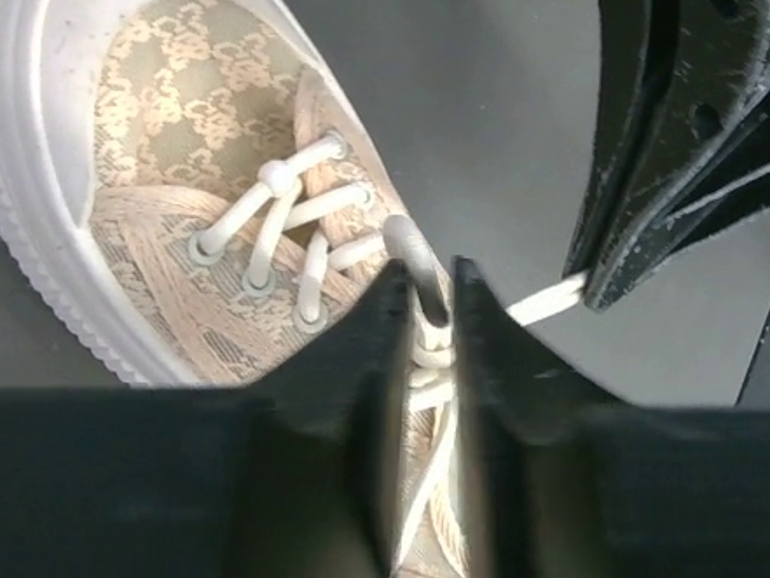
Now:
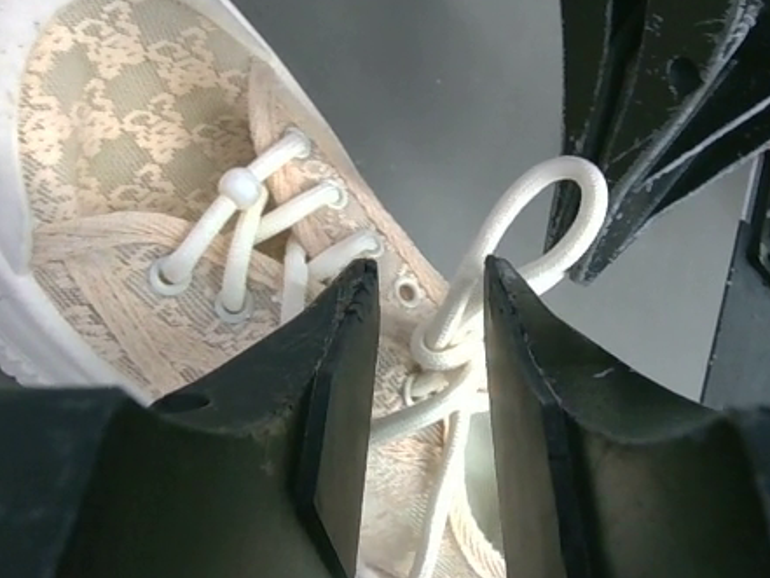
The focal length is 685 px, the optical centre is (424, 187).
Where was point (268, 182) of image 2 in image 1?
[302, 176]
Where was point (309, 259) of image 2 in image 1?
[331, 250]
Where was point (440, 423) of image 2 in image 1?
[430, 414]
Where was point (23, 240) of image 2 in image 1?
[86, 199]
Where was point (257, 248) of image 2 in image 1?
[285, 234]
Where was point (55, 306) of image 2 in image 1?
[105, 260]
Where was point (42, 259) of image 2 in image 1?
[100, 217]
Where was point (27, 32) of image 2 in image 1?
[113, 22]
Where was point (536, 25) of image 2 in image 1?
[587, 64]
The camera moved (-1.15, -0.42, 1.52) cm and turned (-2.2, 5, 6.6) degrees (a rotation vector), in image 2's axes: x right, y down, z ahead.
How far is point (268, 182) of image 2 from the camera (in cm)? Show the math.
In image 1: (302, 176)
Lens distortion: small
Without the rotation = (302, 176) rotated by (2.2, -5, -6.6) degrees = (237, 167)
Disparity in x = 237 - 268 = -31 px
Pixels from centre = 237 - 424 = -187 px
Depth = (focal length * move right - pixels from centre * move ahead) / disparity = (685 * (-1.15) - (-187) * 1.52) / (-31) = (-787.75 - (-284.24)) / (-31) = -503.51 / (-31) = 16.2 cm
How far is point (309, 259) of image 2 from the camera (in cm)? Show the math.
In image 1: (331, 250)
Lens distortion: small
Without the rotation = (331, 250) rotated by (2.2, -5, -6.6) degrees = (276, 238)
Disparity in x = 276 - 309 = -33 px
Pixels from centre = 276 - 424 = -148 px
Depth = (focal length * move right - pixels from centre * move ahead) / disparity = (685 * (-1.15) - (-148) * 1.52) / (-33) = (-787.75 - (-224.96)) / (-33) = -562.79 / (-33) = 17.1 cm
